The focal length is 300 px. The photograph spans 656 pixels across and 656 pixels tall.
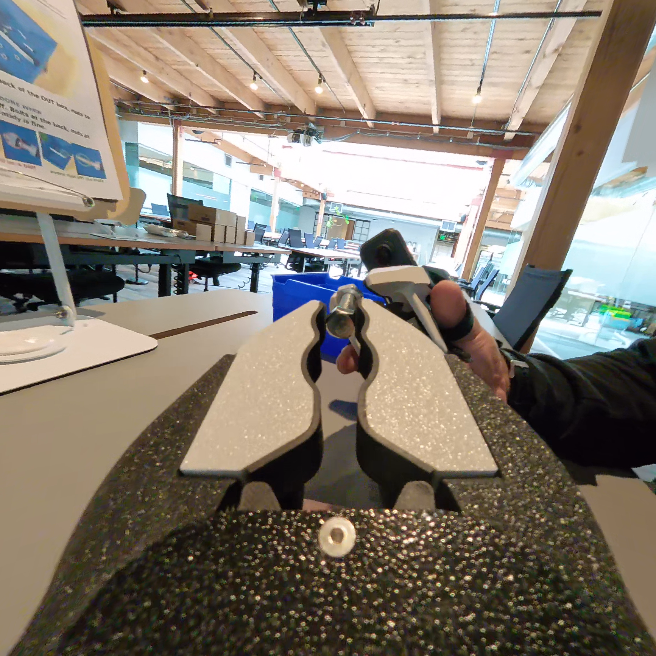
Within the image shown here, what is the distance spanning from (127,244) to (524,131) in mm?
5806

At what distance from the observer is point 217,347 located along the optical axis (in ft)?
1.432

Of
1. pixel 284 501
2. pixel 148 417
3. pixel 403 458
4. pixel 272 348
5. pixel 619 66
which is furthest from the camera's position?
pixel 619 66

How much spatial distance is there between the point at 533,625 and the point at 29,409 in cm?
34.0

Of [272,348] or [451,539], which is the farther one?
[272,348]

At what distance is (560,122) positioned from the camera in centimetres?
332.1

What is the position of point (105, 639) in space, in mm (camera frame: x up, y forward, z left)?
(-41, 40, 29)

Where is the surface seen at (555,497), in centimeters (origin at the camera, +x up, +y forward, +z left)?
(-3.3, 5.8, -4.5)

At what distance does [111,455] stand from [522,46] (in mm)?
5240

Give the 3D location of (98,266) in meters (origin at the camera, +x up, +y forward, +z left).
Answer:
(0.426, 2.203, 1.597)

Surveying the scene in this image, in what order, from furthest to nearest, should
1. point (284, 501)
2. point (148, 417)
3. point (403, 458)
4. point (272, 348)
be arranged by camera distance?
point (148, 417), point (284, 501), point (272, 348), point (403, 458)

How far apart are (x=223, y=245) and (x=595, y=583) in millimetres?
2599

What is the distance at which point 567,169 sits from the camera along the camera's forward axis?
140.5 centimetres

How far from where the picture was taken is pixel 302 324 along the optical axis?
0.367 ft

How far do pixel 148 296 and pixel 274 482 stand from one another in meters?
3.911

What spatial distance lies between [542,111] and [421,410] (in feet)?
20.914

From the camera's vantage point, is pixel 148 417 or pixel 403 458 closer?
pixel 403 458

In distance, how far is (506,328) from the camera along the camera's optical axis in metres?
1.089

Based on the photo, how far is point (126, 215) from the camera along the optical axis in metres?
1.796

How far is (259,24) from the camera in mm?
3283

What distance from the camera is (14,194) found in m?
0.328

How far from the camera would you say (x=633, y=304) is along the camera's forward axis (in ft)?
9.135

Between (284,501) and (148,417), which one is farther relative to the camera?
(148,417)
